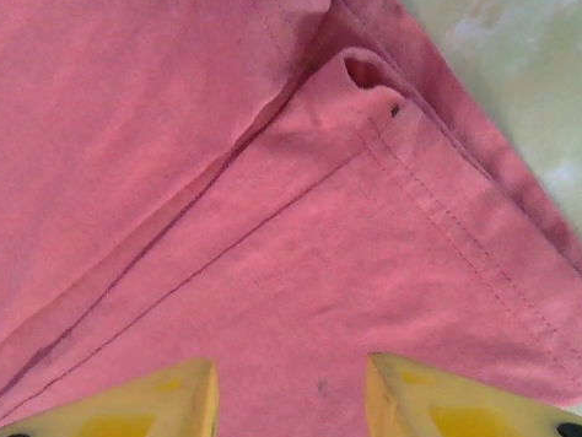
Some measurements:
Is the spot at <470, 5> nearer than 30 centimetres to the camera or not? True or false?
true
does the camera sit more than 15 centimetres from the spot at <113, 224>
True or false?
true
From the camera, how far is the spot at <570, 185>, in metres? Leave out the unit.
0.137
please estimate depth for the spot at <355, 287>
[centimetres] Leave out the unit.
16.5
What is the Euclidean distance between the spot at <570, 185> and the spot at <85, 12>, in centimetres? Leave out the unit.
17.5
